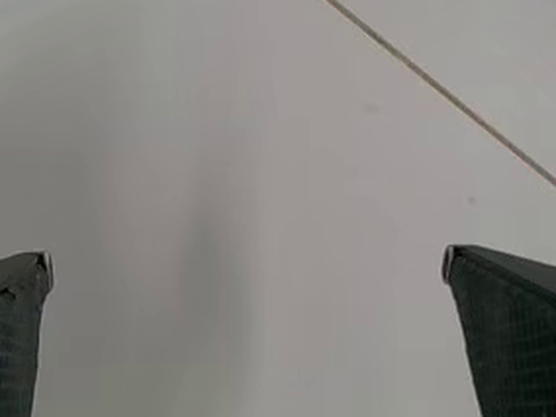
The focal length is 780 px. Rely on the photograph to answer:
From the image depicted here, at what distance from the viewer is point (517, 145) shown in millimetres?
289

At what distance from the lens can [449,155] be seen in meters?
0.274

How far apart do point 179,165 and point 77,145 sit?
3.1cm

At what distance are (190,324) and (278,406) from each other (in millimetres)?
30

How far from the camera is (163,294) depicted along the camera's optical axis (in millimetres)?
194

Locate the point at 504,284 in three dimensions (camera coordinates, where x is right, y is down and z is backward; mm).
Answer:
(25, 9, -89)

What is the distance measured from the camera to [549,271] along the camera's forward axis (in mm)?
87

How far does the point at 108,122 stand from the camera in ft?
0.771

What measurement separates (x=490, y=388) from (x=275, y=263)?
4.76 inches

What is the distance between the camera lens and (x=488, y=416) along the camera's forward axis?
9.4cm

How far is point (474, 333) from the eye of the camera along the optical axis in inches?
3.90

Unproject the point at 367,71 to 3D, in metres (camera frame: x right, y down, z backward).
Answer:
(0.034, -0.053, -0.300)

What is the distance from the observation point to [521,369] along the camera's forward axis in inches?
3.31

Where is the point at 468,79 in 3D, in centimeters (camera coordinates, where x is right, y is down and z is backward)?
(7.5, -5.1, -31.3)

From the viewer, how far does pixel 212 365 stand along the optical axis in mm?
182

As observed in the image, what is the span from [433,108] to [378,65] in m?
0.029

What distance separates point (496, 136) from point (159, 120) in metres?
0.127
